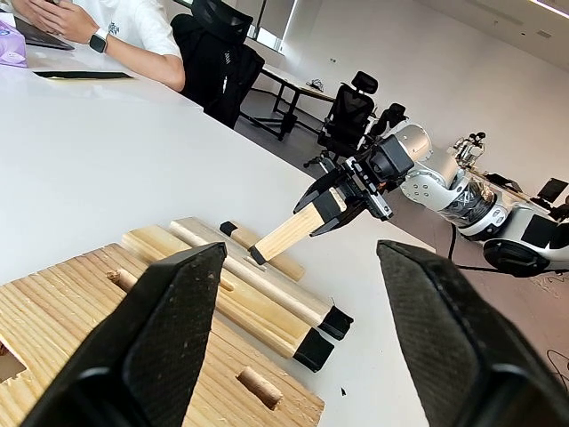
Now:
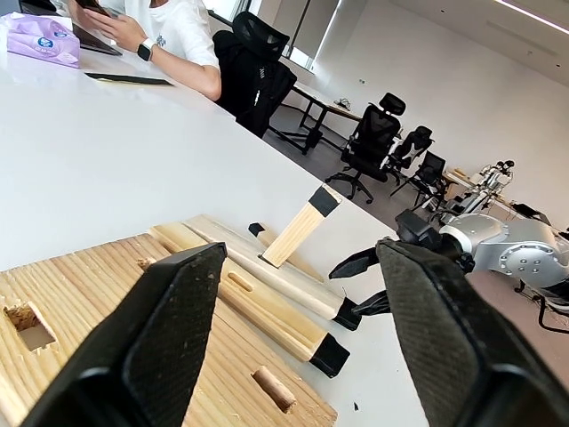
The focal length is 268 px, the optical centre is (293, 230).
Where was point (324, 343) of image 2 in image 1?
[308, 338]
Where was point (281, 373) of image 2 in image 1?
[266, 371]
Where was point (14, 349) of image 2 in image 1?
out of view
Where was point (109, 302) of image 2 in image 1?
[81, 322]
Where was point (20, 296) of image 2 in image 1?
out of view
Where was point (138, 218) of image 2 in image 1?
[105, 226]
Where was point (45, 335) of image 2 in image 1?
[15, 364]
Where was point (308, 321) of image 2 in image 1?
[291, 317]
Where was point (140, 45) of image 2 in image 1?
[93, 36]
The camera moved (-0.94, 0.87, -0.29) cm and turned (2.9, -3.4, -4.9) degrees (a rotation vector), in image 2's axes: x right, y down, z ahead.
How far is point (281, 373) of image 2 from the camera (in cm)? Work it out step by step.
Same point in image 1: (266, 371)
Lens distortion: small
With the camera's turn undone = (266, 371) rotated by (-2.9, 3.4, 4.9) degrees = (269, 386)
Parallax in y = 386 − 373 = 13 px
Pixels from centre = 386 − 230 = 156 px
Depth = (focal length × move down − pixels from centre × move ahead) / parallax = (268 × 0.87 − 156 × (-0.29)) / 13 = (233.16 − (-45.24)) / 13 = 278.4 / 13 = 21.4 cm
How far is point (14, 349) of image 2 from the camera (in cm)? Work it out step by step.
Same point in image 1: out of view, so can't triangulate
Depth ≈ 15.1 cm
